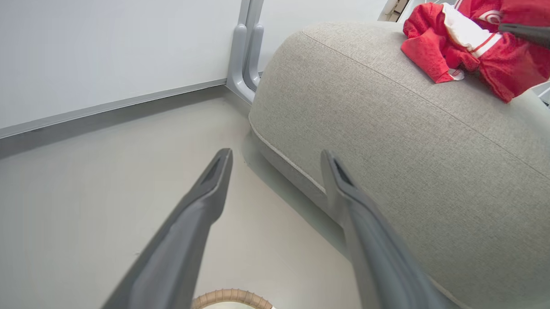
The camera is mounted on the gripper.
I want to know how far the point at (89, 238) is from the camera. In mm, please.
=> 339 mm.
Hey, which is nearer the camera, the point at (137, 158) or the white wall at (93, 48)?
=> The white wall at (93, 48) is closer.
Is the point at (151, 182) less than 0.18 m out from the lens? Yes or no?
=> no
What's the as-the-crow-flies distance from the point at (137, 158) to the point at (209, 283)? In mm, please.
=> Estimated: 296 mm.
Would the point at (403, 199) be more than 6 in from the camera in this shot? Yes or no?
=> yes
